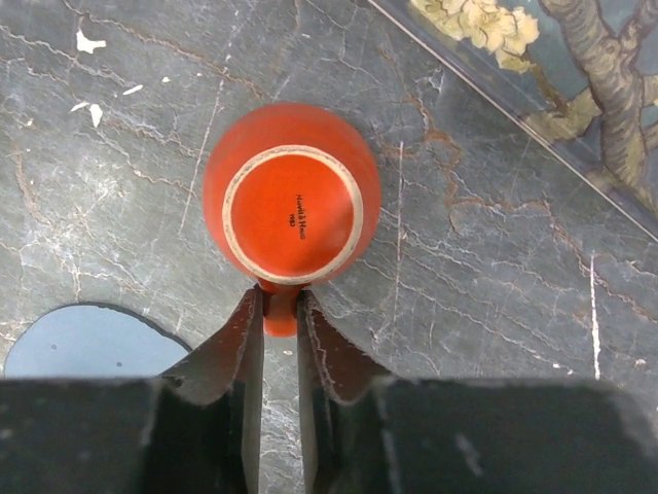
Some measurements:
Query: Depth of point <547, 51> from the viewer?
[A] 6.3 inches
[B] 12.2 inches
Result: A
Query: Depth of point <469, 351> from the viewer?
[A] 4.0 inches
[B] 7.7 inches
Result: B
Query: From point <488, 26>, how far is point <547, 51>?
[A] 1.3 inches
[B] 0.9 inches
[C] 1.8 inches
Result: B
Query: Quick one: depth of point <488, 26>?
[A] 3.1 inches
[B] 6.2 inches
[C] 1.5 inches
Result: B
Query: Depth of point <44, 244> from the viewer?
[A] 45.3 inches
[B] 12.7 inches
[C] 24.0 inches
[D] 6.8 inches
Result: D
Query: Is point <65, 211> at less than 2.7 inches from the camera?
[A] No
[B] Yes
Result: A
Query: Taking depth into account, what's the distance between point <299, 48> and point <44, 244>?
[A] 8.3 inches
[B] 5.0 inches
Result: B
